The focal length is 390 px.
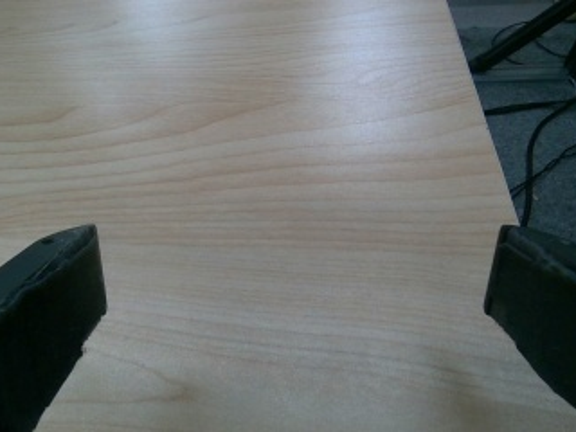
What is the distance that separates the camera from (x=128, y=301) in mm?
128

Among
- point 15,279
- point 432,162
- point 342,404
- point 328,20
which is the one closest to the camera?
point 15,279

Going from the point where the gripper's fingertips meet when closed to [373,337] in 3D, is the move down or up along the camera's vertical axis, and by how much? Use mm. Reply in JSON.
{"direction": "down", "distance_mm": 29}

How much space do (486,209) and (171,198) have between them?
118mm

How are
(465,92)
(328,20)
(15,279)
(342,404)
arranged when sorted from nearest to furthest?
(15,279)
(342,404)
(465,92)
(328,20)

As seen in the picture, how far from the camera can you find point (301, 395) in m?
0.11

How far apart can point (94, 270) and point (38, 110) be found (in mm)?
166

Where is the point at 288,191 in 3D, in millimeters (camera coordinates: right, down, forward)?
(0, -10, 154)

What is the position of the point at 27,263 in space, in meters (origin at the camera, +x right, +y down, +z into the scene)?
(-0.047, 0.009, 0.068)

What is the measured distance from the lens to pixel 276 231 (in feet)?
0.47

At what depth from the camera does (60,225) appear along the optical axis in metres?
0.15

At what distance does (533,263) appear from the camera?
0.08 metres

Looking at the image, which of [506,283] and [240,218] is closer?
[506,283]

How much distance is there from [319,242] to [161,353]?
63mm

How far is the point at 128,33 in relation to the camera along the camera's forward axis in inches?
9.83

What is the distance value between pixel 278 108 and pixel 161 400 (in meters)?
0.13

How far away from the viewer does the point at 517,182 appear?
97.7 centimetres

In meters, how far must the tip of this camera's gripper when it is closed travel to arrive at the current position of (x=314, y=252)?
0.03

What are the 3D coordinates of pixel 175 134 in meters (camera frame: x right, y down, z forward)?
(-0.053, -0.039, 0.181)

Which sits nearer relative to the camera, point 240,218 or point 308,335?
point 308,335

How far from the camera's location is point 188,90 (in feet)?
0.67

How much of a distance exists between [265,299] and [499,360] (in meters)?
0.07

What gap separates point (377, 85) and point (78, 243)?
0.523 ft

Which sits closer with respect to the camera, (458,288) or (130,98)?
(458,288)

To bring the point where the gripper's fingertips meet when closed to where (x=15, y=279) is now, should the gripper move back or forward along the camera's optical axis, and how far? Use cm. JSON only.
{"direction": "back", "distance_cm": 5.1}

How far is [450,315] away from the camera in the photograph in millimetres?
119

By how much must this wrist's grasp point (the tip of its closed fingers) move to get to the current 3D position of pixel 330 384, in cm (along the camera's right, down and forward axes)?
(1.0, 4.0, -0.4)
